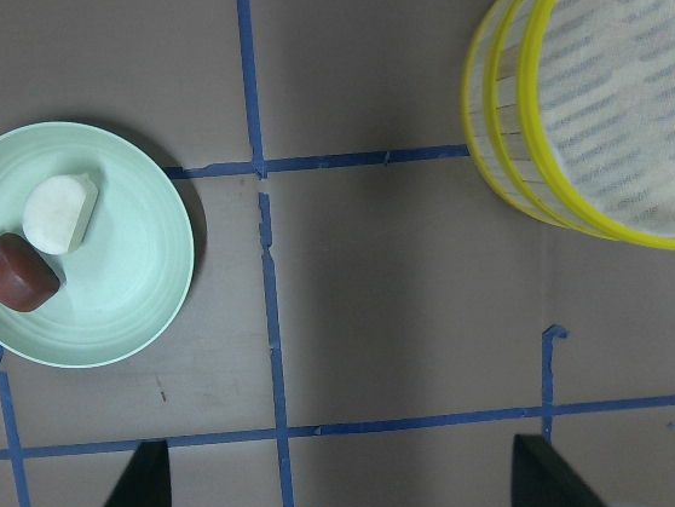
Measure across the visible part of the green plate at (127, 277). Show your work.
Actual span ≈ 19.9 cm
Opposite edges: (67, 124), (67, 367)
Span in pixels = 367 - 124 = 243 px
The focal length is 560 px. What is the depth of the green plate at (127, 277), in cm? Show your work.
Depth = focal length · actual span / span in pixels = 560 · 19.9 / 243 = 45.9 cm
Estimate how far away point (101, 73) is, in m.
0.452
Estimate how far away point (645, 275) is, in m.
0.488
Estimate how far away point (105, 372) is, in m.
0.498
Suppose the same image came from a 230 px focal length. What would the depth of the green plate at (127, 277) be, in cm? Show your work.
Depth = focal length · actual span / span in pixels = 230 · 19.9 / 243 = 18.8 cm
